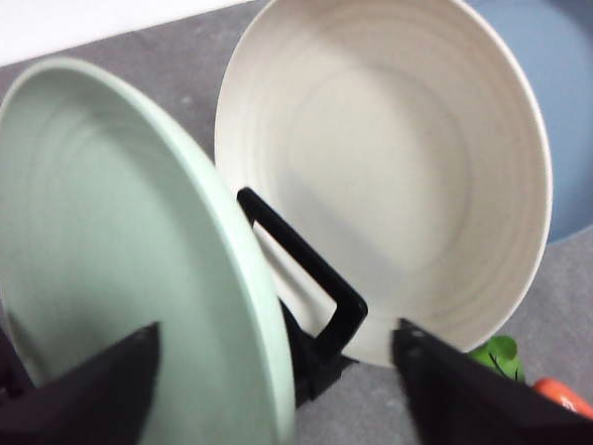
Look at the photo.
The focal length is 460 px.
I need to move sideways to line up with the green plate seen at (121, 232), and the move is 7 cm left.
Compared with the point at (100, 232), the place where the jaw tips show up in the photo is lower.
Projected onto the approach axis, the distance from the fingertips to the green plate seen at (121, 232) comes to 7 cm.
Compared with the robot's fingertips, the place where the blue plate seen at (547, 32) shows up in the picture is higher.
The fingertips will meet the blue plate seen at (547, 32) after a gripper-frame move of 18 cm right, 10 cm up and 23 cm forward.
